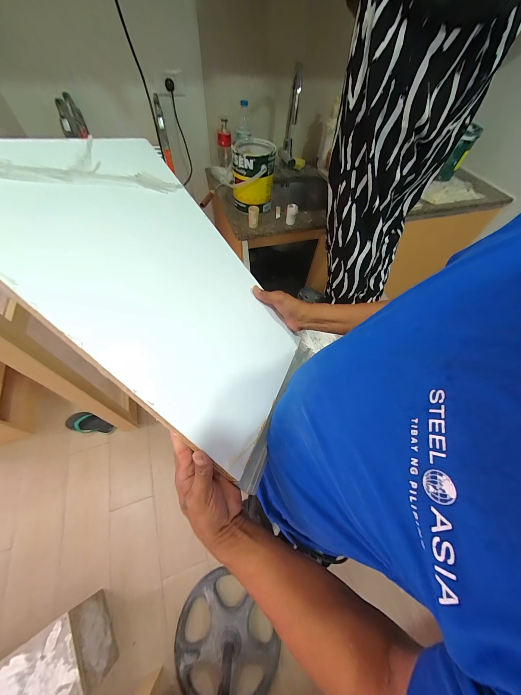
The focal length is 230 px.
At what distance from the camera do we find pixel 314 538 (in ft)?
0.986

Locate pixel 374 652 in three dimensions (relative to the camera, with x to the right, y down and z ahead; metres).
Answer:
(0.111, 0.298, 0.228)

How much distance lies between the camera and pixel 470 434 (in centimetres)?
12.8

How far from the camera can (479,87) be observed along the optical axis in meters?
0.470

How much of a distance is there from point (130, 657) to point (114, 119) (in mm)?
2235

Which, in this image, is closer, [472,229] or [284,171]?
[284,171]

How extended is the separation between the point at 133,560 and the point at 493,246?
1.545m

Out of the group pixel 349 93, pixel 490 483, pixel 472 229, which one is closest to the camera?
pixel 490 483

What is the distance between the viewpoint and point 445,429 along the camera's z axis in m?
0.140

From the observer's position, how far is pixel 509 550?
102mm

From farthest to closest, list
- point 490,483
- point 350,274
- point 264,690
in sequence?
point 264,690
point 350,274
point 490,483

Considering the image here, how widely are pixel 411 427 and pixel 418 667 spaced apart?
0.177 metres

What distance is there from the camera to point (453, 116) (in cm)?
50.4

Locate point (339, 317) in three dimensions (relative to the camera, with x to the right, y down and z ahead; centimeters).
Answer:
(16.4, -6.2, 48.5)

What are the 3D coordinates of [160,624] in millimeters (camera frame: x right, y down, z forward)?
(-403, 1120, 943)

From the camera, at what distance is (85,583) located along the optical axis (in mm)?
992

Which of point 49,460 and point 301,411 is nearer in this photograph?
point 301,411

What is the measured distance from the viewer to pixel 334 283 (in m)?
0.850

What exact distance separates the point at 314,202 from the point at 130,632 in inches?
89.07

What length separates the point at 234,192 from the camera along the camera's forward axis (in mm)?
918

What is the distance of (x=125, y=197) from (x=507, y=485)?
0.514 m

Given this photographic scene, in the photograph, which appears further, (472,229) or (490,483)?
(472,229)

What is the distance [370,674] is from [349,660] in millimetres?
18
